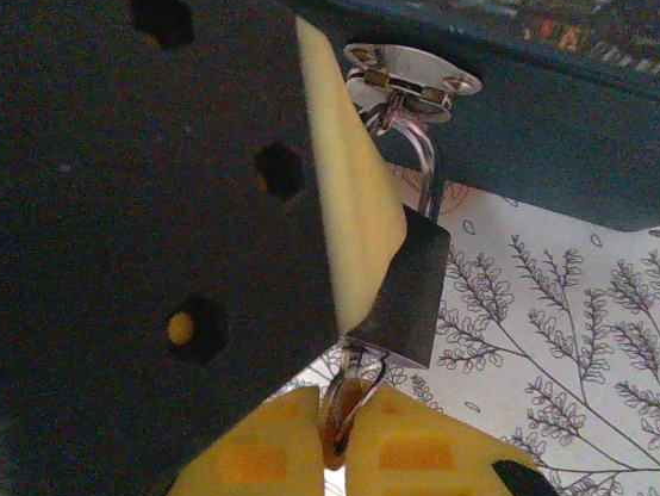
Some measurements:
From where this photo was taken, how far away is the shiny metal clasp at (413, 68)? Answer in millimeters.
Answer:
81 millimeters
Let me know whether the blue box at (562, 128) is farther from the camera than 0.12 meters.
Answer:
no
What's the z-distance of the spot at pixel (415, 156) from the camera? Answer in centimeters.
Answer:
12.9 centimeters
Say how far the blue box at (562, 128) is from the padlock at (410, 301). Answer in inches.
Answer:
1.8 inches
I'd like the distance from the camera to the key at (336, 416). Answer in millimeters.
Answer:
79 millimeters
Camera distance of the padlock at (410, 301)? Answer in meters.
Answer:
0.090 meters
